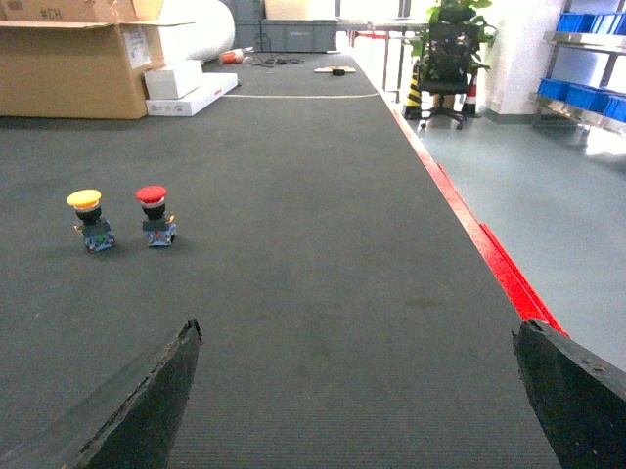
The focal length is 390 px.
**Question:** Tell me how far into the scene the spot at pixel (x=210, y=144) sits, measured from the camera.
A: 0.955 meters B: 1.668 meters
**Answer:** A

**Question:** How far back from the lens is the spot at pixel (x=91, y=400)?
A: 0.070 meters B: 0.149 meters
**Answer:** A

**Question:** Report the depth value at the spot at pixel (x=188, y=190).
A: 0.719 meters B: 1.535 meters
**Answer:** A

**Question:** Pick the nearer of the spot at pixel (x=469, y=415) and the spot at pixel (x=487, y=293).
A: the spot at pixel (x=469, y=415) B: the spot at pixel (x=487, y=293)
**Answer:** A

